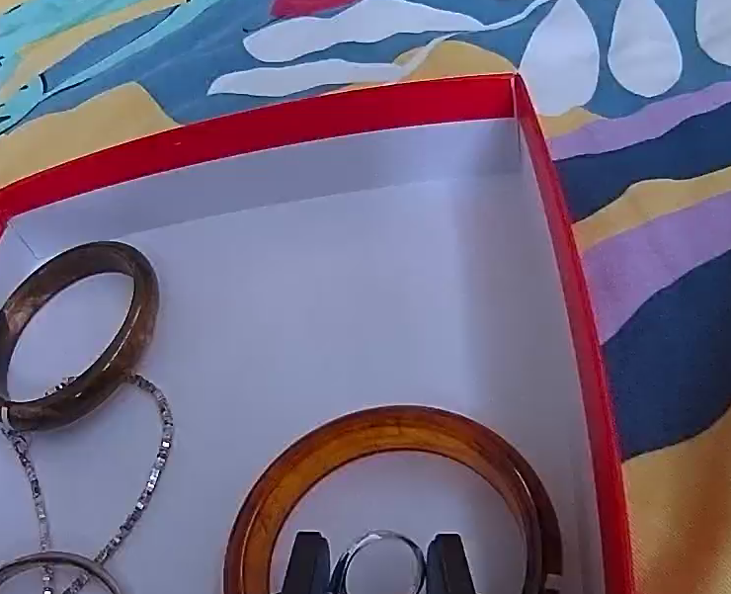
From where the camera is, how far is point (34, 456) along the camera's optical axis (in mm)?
172

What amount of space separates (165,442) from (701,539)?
14.1 centimetres

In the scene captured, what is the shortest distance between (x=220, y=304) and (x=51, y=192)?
88 mm

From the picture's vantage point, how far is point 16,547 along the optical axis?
152 mm

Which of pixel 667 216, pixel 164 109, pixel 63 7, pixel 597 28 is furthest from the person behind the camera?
pixel 63 7

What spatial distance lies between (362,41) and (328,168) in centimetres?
10.9

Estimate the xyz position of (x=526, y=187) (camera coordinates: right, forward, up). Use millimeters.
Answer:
(48, 179, 34)

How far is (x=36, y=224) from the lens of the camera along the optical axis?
218 mm

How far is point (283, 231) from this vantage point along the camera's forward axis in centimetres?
20.5

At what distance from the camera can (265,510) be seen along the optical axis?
13.6 cm

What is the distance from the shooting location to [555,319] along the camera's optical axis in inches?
5.65

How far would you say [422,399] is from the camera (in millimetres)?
154

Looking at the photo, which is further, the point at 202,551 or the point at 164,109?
the point at 164,109

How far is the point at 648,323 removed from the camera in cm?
15.1

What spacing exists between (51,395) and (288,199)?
0.103 metres

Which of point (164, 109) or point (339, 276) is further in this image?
point (164, 109)

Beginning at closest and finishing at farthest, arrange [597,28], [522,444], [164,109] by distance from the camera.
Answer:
[522,444]
[597,28]
[164,109]

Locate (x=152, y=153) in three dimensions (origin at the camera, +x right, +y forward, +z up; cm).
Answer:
(-7.4, 20.2, 5.2)

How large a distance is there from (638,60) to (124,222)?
0.216 metres

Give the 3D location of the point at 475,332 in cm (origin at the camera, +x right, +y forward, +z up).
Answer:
(3.0, 16.3, -0.9)

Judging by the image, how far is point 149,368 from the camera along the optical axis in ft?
0.599

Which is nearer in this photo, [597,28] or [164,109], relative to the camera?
[597,28]

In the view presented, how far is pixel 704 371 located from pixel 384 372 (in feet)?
0.278
